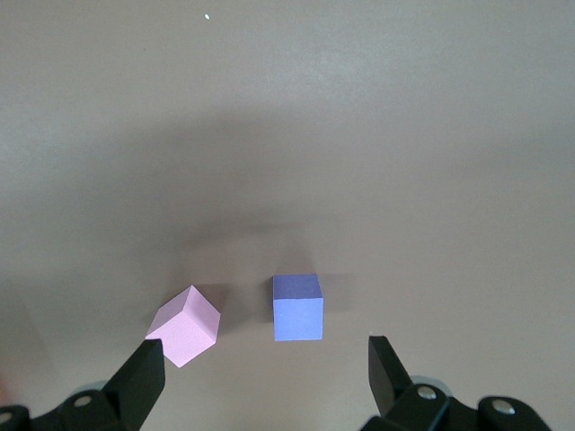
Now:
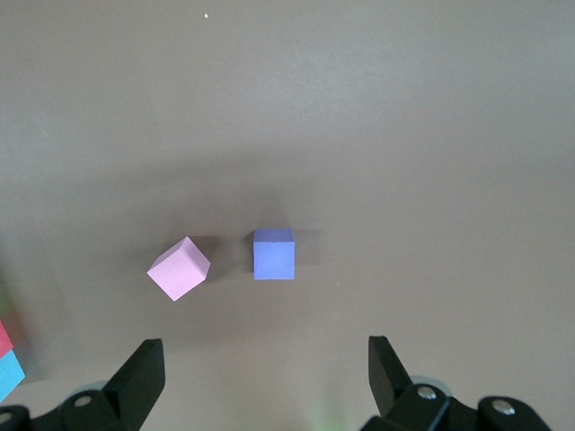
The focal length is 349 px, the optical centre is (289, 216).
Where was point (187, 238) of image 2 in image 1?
[192, 287]
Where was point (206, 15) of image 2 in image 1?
[206, 16]
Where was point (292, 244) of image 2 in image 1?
[320, 300]
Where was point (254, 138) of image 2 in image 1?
[271, 169]
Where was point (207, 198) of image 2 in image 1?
[215, 242]
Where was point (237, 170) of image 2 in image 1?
[250, 207]
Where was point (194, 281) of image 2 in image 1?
[202, 345]
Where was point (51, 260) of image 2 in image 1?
[32, 316]
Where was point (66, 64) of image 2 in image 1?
[30, 84]
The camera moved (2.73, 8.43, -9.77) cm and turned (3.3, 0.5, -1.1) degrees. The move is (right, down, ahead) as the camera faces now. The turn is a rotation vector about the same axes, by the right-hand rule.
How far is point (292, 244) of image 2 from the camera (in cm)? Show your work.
Same point in image 1: (320, 300)
Lens distortion: small
Corrected for the turn = (320, 300) rotated by (-3.3, -0.5, 1.1) degrees = (316, 322)
Parallax in y = 322 - 244 = 78 px
Pixels from centre = 322 - 216 = 106 px
Depth = (focal length * move down - pixels from centre * move ahead) / parallax = (349 * 8.43 - 106 * (-9.77)) / 78 = (2942.07 - (-1035.62)) / 78 = 3977.69 / 78 = 51.0 cm
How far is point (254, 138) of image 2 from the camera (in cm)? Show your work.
Same point in image 1: (271, 169)
Lens distortion: small
Corrected for the turn = (271, 169) rotated by (-3.3, -0.5, 1.1) degrees = (269, 189)
Parallax in y = 189 - 138 = 51 px
Pixels from centre = 189 - 216 = -27 px
Depth = (focal length * move down - pixels from centre * move ahead) / parallax = (349 * 8.43 - (-27) * (-9.77)) / 51 = (2942.07 - 263.79) / 51 = 2678.28 / 51 = 52.5 cm
